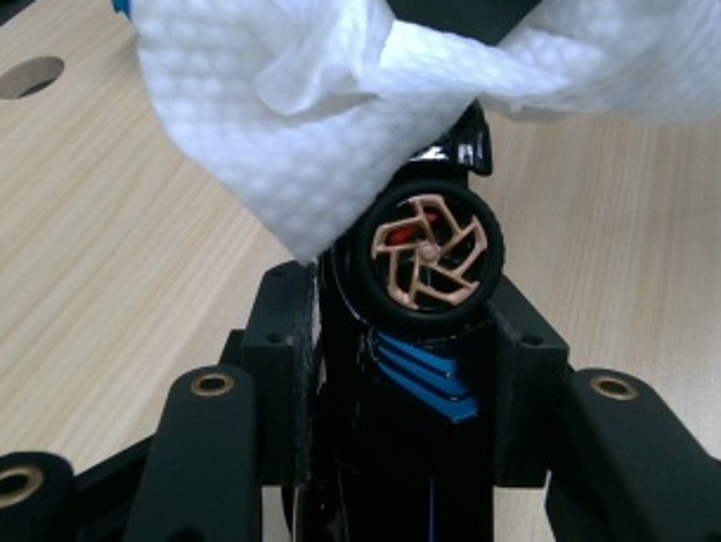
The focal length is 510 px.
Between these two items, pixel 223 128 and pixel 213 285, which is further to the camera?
pixel 213 285

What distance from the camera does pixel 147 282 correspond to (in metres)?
0.220

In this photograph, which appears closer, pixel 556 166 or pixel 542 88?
pixel 542 88

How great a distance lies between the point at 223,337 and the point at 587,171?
6.80 inches

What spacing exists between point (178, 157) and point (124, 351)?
11.4 cm

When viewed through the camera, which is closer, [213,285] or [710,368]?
[710,368]

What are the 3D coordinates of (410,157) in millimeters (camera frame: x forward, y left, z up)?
(79, -8, 18)

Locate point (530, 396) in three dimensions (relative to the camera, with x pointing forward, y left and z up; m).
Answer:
(0.076, -0.025, -0.018)

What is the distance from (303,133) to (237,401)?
45mm

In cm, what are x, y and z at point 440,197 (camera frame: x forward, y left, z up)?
(8.2, -1.3, 1.2)

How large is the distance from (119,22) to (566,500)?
0.418 m

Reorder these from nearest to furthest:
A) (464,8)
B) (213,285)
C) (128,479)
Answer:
(128,479) → (464,8) → (213,285)

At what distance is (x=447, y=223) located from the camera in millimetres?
84

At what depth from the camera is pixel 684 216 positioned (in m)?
0.212

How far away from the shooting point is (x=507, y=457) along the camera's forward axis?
79 millimetres

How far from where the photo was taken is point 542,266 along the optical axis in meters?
0.205

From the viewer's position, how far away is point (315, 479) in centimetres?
8.6

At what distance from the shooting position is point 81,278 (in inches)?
8.90

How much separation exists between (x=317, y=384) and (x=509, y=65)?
63 millimetres

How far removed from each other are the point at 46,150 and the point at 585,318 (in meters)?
0.293

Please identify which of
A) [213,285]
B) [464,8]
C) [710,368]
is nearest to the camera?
[464,8]

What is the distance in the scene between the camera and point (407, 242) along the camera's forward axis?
8.5 cm

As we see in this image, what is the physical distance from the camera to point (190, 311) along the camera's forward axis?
210 mm
